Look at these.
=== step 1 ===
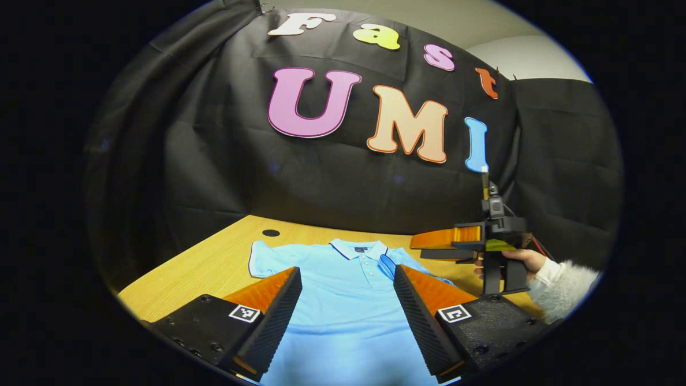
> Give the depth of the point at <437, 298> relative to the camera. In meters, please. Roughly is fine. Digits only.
0.08
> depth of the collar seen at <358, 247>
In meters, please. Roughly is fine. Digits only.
0.51
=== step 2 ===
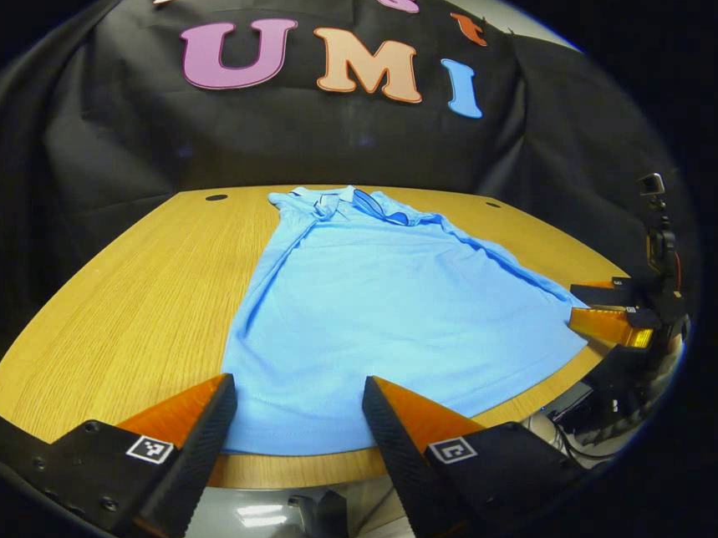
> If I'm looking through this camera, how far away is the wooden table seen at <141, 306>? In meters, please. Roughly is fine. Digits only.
0.19
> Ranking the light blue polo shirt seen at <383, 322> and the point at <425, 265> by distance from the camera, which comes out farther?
point at <425, 265>
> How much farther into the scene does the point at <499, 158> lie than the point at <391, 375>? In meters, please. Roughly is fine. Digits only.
0.68
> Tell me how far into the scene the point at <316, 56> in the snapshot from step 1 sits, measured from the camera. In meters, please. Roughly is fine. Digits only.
0.55
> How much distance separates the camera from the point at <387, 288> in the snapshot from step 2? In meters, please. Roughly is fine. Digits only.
0.27
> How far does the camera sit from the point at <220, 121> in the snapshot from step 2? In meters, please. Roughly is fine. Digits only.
0.54
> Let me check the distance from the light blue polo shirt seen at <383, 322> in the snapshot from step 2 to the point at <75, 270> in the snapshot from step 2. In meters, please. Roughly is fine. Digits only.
0.89
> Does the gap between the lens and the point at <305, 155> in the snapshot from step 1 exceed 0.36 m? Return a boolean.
true
